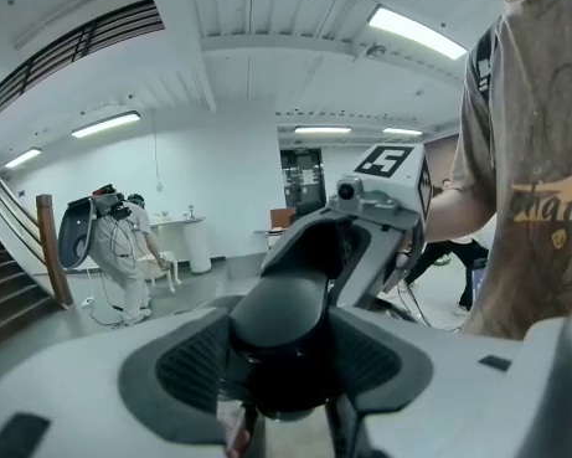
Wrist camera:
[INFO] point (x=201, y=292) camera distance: 186 centimetres
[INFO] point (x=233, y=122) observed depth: 259 centimetres
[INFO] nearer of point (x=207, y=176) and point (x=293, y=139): point (x=207, y=176)
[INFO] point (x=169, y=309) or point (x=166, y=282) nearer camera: point (x=169, y=309)
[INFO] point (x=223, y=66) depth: 174 centimetres
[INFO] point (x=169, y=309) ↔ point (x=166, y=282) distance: 76 centimetres
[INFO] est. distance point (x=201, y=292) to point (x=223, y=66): 269 centimetres
